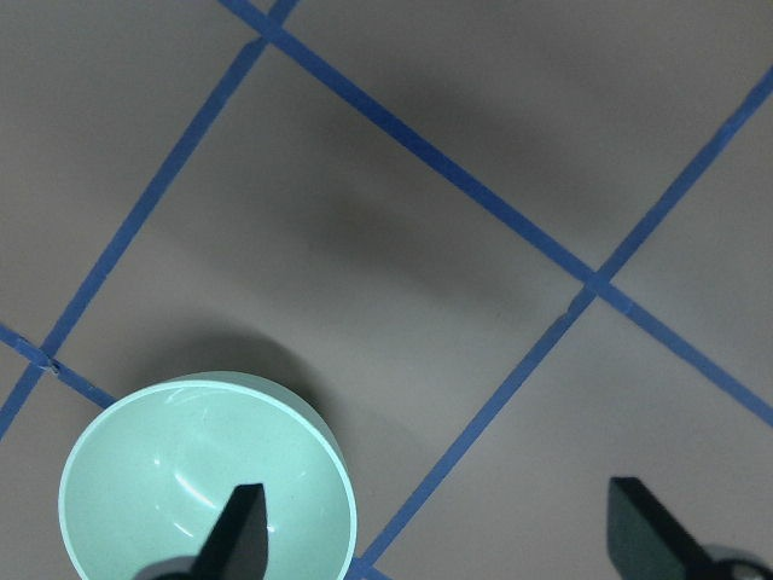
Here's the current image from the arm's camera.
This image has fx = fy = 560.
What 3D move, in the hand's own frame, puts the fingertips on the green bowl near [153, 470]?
left by 0.151 m; down by 0.065 m; forward by 0.158 m
